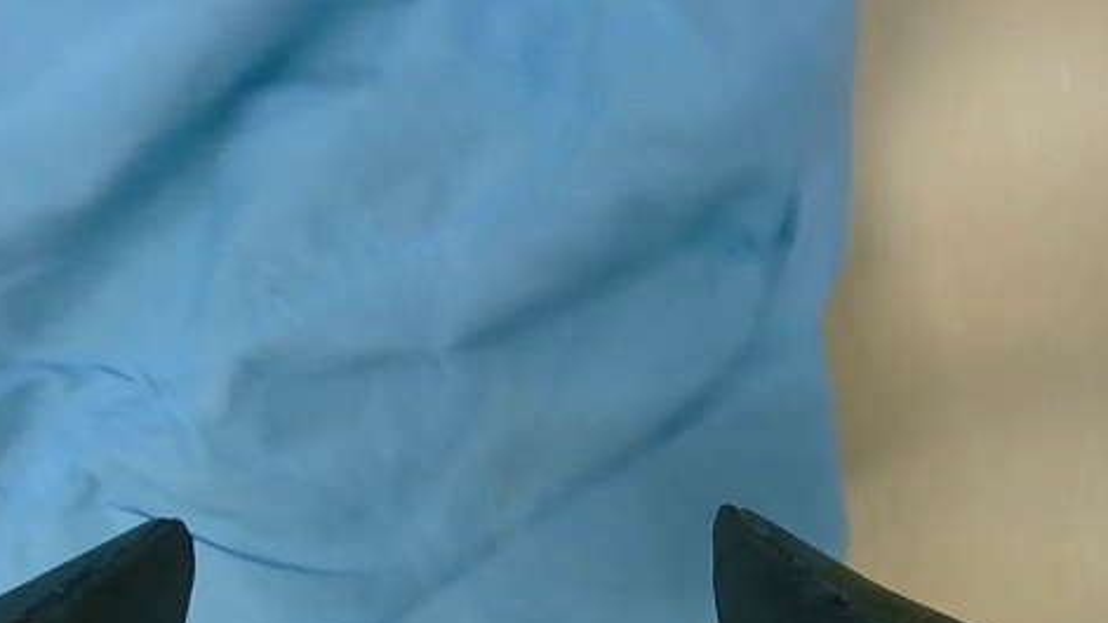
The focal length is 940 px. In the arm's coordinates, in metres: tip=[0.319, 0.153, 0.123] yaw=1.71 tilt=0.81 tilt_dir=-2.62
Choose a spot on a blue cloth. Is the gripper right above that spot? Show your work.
Blue cloth: pixel (361, 212)
Spot straight below the gripper: (595, 439)
Offset right in the image ≈ -0.054 m
Offset up in the image ≈ 0.056 m
Image right, in the arm's axes = (cos(yaw), sin(yaw)) = (cos(1.71), sin(1.71)) = (-0.139, 0.990)
Image up, in the arm's axes = (-sin(yaw), cos(yaw)) = (-0.990, -0.139)
Move = offset right × image right + offset up × image up = -0.054 × (-0.139, 0.990) + 0.056 × (-0.990, -0.139) = (-0.048, -0.061) m
New position = tip + move = (0.319, 0.153) + (-0.048, -0.061) = (0.271, 0.092) m
Distance to move = √((-0.048)² + (-0.061)²) = 0.078 m
Lined up (within 0.02 m)? 0.078 ≥ 0.02, so no
